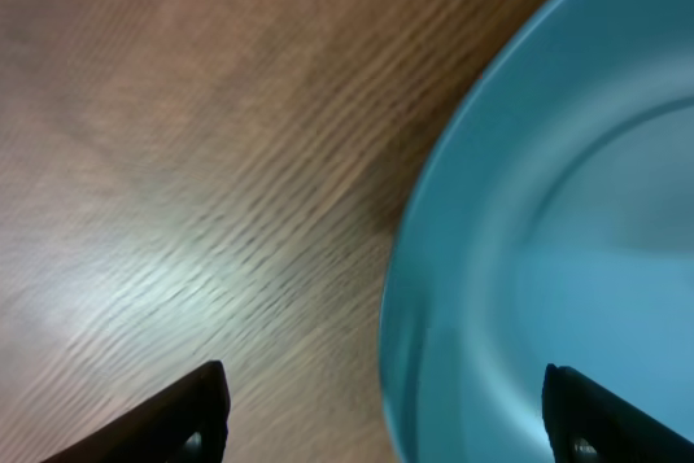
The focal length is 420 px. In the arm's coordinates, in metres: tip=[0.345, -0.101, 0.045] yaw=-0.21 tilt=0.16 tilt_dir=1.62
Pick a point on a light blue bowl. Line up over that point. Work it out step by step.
Light blue bowl: at (605, 247)
Spot straight below the gripper: (401, 300)
Gap right in the image ≈ 0.067 m
Gap up in the image ≈ 0.017 m
Image right, in the arm's axes = (cos(yaw), sin(yaw)) = (cos(-0.21), sin(-0.21)) = (0.978, -0.208)
Image up, in the arm's axes = (-sin(yaw), cos(yaw)) = (0.208, 0.978)
Move = gap right · image right + gap up · image up = 0.067 · (0.978, -0.208) + 0.017 · (0.208, 0.978) = (0.069, 0.003) m
Goal = tip + move = (0.345, -0.101) + (0.069, 0.003) = (0.414, -0.098) m
Distance to move = √(0.069² + 0.003²) = 0.069 m
Lined up before the move (within 0.02 m)? 0.069 ≥ 0.02, so no
